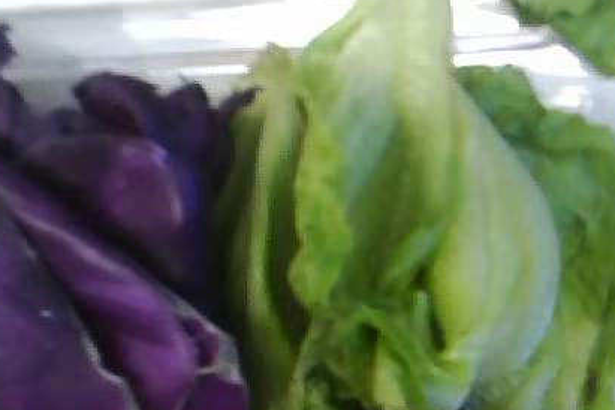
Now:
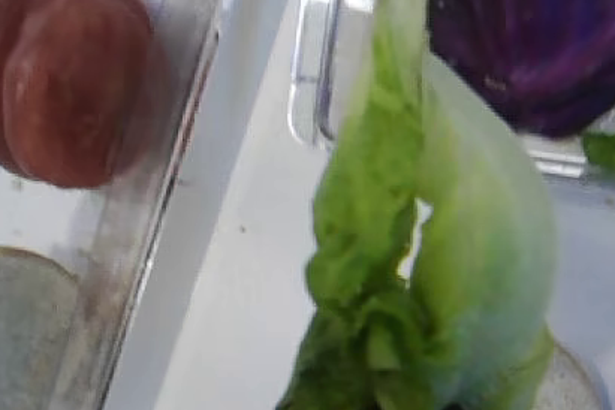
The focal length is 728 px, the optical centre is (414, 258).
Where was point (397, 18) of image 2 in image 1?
moved
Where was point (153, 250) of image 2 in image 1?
out of view
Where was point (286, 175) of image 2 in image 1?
out of view
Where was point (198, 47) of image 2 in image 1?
out of view
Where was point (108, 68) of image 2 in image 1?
out of view
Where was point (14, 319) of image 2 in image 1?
out of view
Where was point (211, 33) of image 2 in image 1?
out of view
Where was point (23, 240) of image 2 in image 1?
out of view
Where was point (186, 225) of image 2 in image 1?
out of view
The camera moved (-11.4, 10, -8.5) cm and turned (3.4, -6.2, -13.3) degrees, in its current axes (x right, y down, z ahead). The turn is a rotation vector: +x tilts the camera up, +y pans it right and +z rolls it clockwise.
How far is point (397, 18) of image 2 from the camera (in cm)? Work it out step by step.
Match in image 1: it moved, so can't triangulate
Estimated depth ≈ 11.4 cm
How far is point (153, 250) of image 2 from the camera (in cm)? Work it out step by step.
Match in image 1: out of view, so can't triangulate
Estimated depth ≈ 28.1 cm
